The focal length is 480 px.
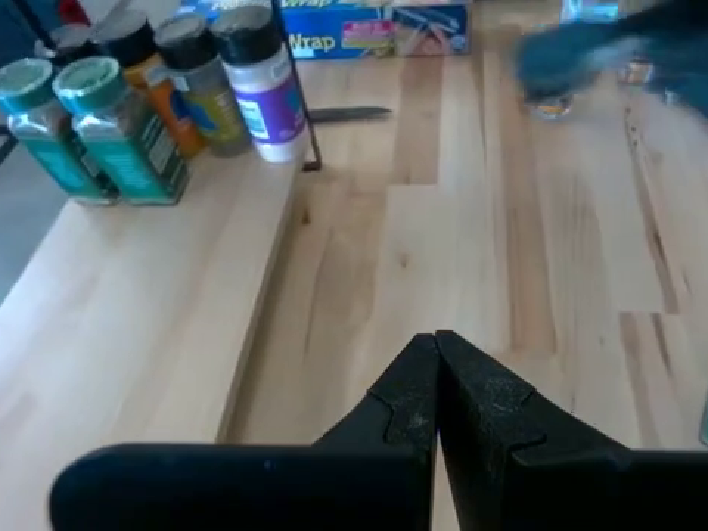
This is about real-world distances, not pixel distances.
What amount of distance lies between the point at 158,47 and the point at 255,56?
75 millimetres

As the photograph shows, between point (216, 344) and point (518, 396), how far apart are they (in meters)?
0.270

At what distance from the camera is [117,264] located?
36.8 centimetres

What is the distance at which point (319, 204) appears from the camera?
1.422 feet

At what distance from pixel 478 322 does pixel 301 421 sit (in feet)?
0.461

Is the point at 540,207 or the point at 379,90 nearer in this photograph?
the point at 540,207

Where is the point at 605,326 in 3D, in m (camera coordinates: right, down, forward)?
(0.175, 0.043, 0.319)

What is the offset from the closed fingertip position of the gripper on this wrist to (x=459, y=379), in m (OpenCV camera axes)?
(0.000, -0.001, -0.030)

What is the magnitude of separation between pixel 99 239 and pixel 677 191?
46.9cm

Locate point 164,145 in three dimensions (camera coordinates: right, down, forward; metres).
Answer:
(-0.144, -0.092, 0.376)

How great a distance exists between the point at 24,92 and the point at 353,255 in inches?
9.82

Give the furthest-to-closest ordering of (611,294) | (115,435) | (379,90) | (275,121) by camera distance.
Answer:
(379,90) → (275,121) → (611,294) → (115,435)

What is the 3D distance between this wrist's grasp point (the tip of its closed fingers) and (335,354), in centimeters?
24.1

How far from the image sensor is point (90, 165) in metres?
0.376

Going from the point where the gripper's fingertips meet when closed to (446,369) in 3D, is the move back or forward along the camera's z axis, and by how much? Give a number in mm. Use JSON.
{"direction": "back", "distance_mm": 24}

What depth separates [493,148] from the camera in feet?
1.434

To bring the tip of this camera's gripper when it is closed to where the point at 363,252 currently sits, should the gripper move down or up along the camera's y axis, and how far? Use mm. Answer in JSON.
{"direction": "up", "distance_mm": 30}

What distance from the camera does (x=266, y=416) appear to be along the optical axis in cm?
32.5

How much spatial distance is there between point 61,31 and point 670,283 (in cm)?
48.9

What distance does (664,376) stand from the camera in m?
0.293

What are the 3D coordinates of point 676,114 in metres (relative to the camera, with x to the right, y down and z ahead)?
(0.302, -0.142, 0.426)

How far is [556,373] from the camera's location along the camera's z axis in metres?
0.307

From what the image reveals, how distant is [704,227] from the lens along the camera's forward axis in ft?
1.151

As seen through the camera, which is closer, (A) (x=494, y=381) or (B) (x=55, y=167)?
(A) (x=494, y=381)

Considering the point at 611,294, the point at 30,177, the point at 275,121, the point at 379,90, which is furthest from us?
the point at 30,177

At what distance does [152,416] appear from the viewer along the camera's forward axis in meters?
0.291

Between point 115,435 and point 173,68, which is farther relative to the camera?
point 173,68
